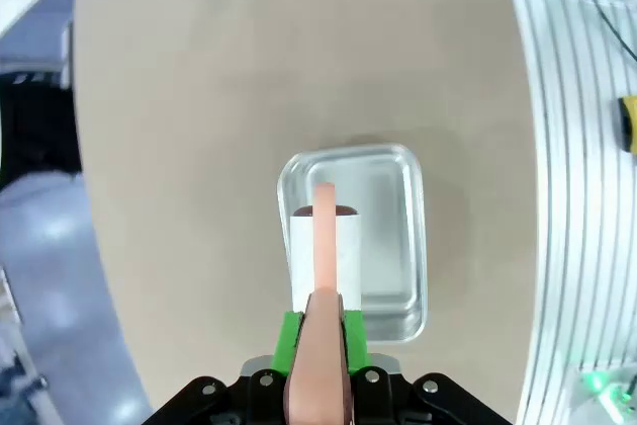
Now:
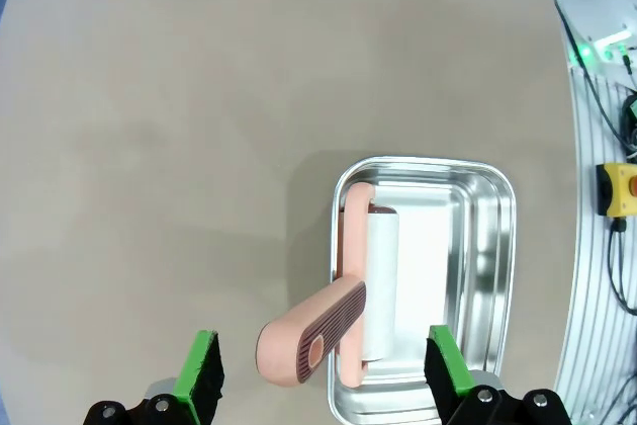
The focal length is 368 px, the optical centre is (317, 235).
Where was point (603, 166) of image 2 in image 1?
[622, 100]
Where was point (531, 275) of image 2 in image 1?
[486, 222]
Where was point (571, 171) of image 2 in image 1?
[527, 121]
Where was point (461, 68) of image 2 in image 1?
[396, 50]
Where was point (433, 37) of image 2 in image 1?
[368, 30]
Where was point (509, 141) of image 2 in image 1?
[449, 105]
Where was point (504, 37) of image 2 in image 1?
[439, 8]
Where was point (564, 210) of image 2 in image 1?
[520, 161]
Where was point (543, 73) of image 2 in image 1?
[486, 31]
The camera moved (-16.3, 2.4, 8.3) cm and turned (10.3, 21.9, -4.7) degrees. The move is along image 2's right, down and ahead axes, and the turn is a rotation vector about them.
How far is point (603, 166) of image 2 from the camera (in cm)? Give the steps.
Match in image 1: (622, 100)
Lens distortion: too large to triangulate
Depth ≈ 42.2 cm
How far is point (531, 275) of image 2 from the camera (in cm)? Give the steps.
Match in image 1: (486, 222)
Lens distortion: too large to triangulate
Depth ≈ 28.9 cm
